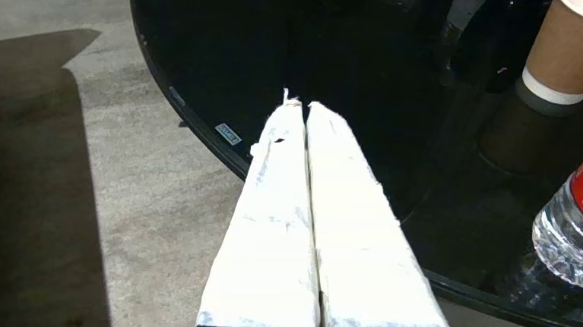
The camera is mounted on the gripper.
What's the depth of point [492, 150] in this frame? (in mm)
413 millimetres
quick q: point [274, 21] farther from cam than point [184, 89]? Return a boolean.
true
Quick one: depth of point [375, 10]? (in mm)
530 millimetres
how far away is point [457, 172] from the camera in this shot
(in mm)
395 millimetres
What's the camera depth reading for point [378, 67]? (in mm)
469 millimetres
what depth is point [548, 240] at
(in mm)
334 millimetres
